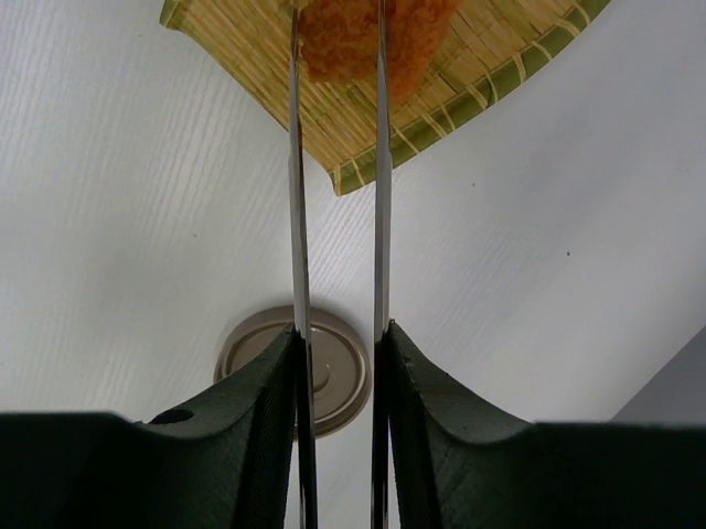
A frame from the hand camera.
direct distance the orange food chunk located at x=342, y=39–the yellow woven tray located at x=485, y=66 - 8.6 cm.
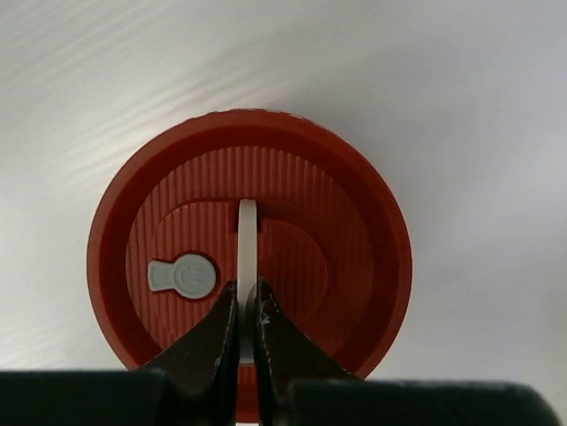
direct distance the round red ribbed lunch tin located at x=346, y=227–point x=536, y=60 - 12.3 cm.
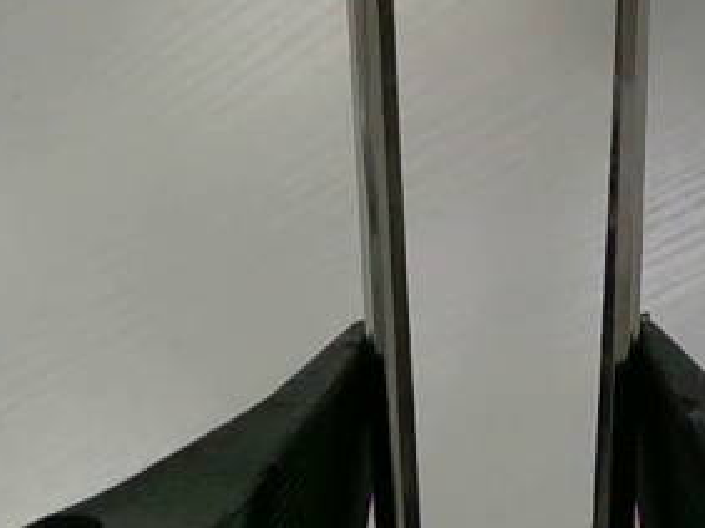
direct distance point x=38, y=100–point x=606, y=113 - 16.3 cm.
